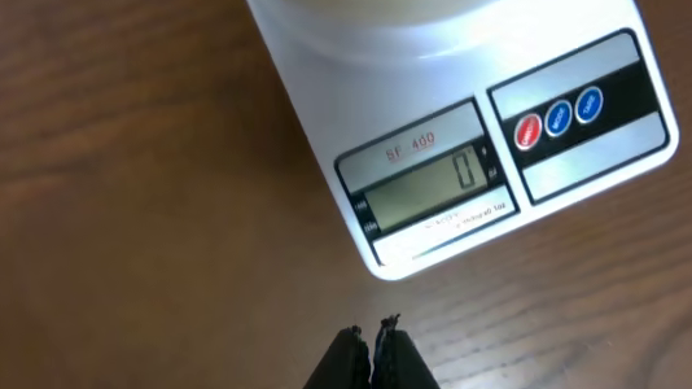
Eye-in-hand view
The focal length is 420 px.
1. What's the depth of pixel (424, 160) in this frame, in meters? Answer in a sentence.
Looking through the camera, pixel (424, 160) is about 0.182 meters away.
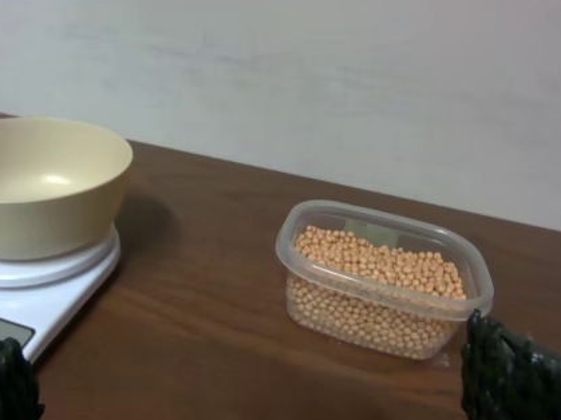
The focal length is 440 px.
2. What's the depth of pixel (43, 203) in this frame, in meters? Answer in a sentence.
Looking through the camera, pixel (43, 203) is about 0.272 meters away.
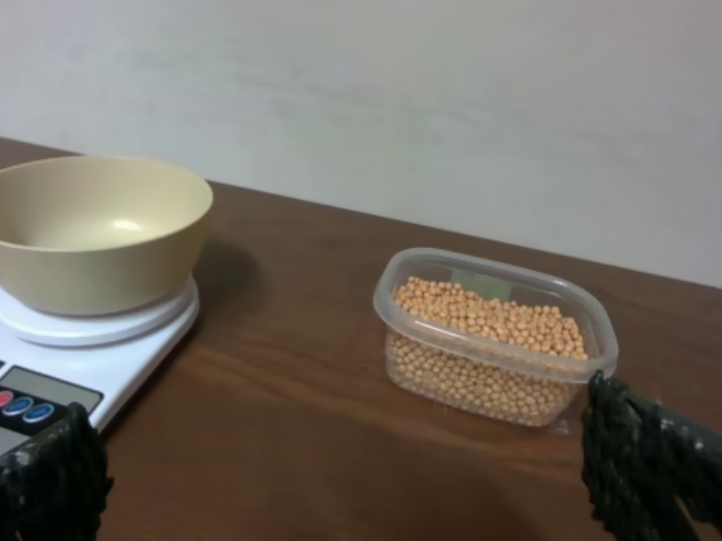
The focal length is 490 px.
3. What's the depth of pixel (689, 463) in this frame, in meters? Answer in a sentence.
Looking through the camera, pixel (689, 463) is about 0.069 meters away.
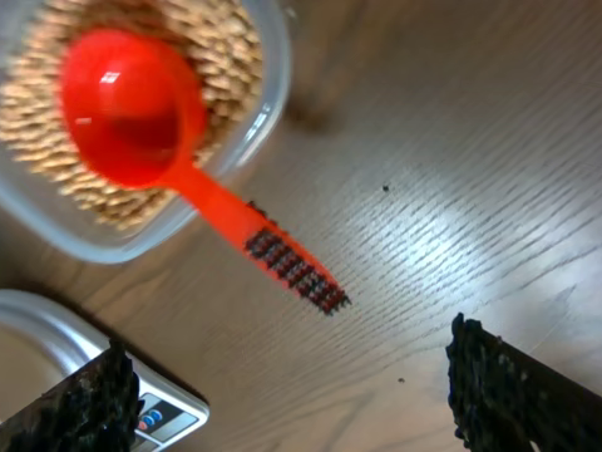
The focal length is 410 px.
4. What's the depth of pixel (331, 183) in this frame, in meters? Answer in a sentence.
Looking through the camera, pixel (331, 183) is about 0.243 meters away.
